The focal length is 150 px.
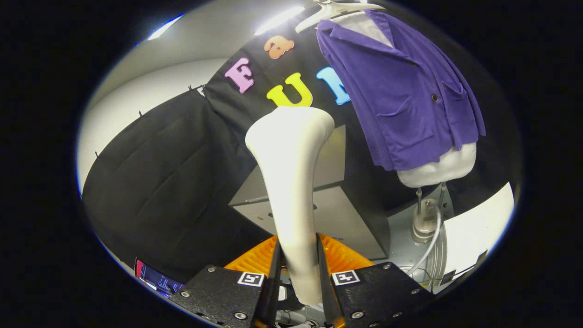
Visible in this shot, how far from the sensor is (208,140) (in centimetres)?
107.8

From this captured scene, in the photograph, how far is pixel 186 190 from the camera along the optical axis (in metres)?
0.879

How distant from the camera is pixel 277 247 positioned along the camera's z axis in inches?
4.26

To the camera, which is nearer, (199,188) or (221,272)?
(221,272)

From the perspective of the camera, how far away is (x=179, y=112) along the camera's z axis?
0.937 metres

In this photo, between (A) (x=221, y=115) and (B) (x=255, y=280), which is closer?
(B) (x=255, y=280)

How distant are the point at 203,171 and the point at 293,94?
0.907 meters

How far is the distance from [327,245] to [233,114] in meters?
1.269

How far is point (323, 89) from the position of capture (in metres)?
0.851

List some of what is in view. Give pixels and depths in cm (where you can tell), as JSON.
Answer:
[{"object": "white hanger", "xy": [330, 10]}, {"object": "pale hose", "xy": [436, 233]}, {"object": "grey box", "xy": [334, 216]}, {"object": "desk", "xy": [478, 230]}, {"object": "steamer", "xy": [292, 183], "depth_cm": 12.4}, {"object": "small screen", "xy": [155, 278]}]

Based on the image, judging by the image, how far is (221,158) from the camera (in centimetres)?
113.2

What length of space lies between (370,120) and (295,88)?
0.713 meters

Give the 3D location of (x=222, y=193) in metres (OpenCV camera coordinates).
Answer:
(-0.539, 0.253, 1.084)

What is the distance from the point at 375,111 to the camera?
1.159 feet

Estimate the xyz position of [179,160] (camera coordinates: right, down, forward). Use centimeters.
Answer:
(-81.3, -4.1, 88.3)

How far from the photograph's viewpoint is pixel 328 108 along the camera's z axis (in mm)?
906

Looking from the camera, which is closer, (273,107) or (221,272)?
(221,272)

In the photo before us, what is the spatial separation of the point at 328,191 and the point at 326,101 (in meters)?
0.804
